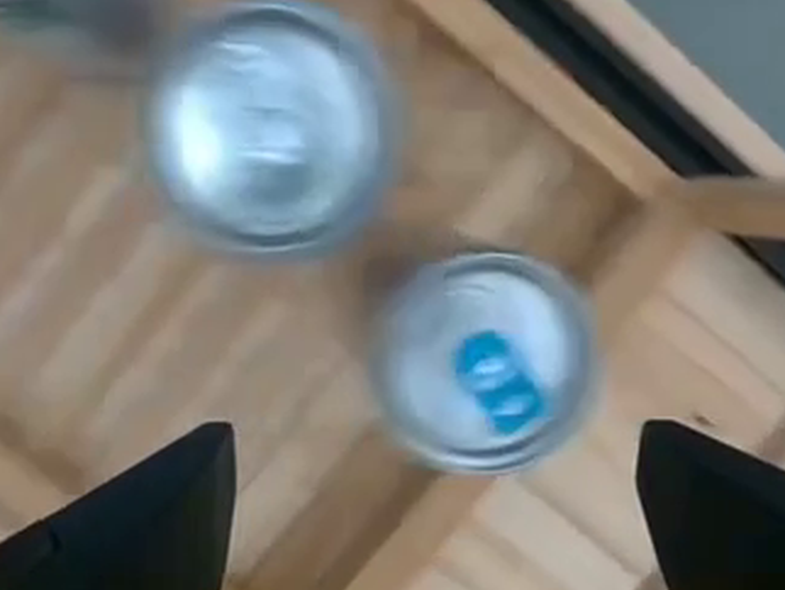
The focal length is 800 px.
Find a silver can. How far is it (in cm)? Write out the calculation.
Position in the image: (271, 98)
Opposite edges: (147, 127), (393, 127)
Apparent size = 393 - 147 = 246 px
Real size ≈ 5.5 cm
Distance = focal length * real size / apparent size = 800 * 5.5 / 246 = 17.9 cm
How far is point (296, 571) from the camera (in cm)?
33.0
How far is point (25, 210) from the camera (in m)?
0.298
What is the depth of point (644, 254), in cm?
31.5
